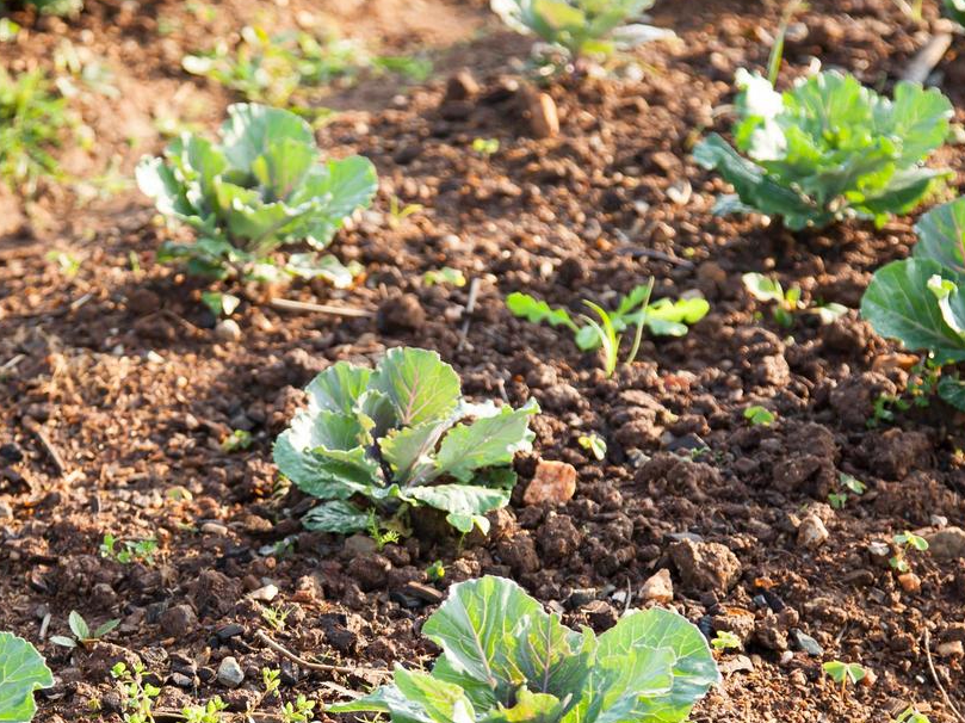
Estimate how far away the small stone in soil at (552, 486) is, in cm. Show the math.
Edge pixels: (524, 490), (576, 490)
Real size ≈ 13.7 cm
Size in the image = 576 - 524 = 52 px
Focal length ≈ 1490 px
Distance from the camera = focal length · real size / size in the image = 1490 · 13.7 / 52 = 392.6 cm
